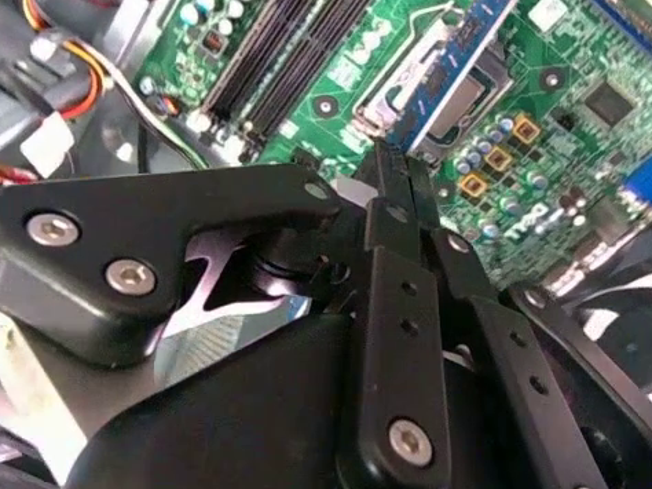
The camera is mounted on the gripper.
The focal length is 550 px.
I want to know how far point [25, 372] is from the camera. 2.9 in
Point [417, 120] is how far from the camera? 7.0 in
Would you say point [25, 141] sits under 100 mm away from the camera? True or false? false
